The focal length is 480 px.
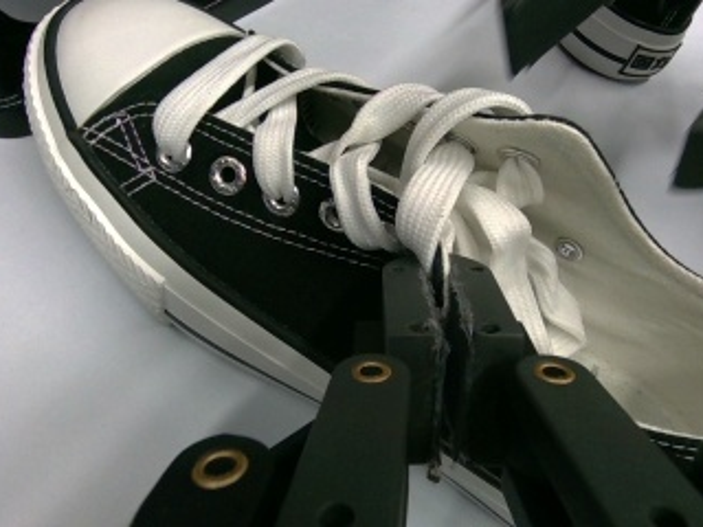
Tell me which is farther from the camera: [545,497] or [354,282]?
[354,282]

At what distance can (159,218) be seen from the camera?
0.428 ft

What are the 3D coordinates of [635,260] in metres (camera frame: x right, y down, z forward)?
(0.067, -0.001, 0.107)

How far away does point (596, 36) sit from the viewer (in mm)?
245

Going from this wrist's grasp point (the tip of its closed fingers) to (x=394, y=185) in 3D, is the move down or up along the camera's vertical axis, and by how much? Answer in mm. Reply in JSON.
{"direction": "up", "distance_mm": 26}

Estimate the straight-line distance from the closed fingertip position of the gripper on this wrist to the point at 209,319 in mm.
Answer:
57

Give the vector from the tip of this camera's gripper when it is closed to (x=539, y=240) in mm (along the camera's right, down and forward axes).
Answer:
(32, -14, 14)

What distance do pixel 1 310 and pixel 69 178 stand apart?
5.0 cm

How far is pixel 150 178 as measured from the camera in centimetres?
13.2

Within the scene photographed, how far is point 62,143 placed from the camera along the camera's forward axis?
0.453 feet

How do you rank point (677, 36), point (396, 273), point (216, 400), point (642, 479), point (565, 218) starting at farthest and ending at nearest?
point (677, 36) → point (216, 400) → point (565, 218) → point (396, 273) → point (642, 479)

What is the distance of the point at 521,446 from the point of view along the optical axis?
0.07m

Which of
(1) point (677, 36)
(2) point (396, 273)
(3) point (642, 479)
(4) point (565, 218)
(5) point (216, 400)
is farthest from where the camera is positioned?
(1) point (677, 36)

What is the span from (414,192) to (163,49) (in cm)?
8.8

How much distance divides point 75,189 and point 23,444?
2.77 inches

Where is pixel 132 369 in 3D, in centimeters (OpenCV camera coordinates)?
(-6.6, 3.2, 15.0)

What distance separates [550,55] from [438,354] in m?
0.26

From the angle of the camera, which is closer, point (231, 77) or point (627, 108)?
point (231, 77)

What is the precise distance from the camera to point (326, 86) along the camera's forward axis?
12.1 cm

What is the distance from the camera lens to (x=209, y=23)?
14.9 cm

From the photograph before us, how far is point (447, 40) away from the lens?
259mm

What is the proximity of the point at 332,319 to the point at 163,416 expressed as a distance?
0.07 meters

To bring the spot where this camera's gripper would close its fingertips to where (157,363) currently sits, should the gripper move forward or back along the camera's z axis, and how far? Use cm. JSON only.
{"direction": "forward", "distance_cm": 3.9}

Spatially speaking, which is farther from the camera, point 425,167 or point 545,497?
point 425,167

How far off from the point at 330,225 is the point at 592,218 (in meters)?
0.06

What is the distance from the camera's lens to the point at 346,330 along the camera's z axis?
10.7 centimetres

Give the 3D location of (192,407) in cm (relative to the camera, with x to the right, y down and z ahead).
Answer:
(-4.7, 4.3, 14.6)
